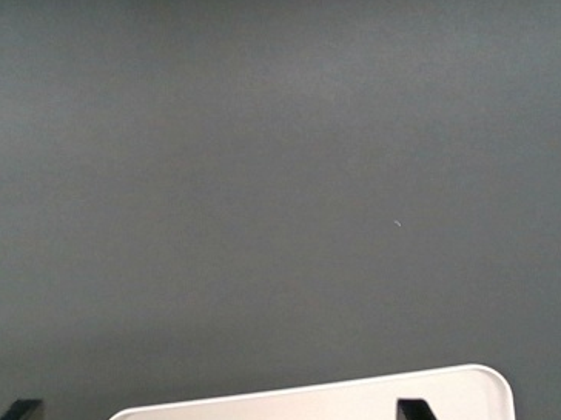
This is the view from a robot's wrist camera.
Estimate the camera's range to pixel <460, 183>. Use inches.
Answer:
About 21.0 in.
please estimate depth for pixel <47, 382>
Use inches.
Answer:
Around 21.2 in.
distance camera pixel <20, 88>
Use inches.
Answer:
About 20.3 in from the camera.
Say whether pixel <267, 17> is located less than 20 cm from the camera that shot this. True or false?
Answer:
False.
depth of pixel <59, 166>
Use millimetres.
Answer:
Depth: 523 mm.
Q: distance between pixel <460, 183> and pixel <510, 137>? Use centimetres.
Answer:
It's about 6.0 cm.
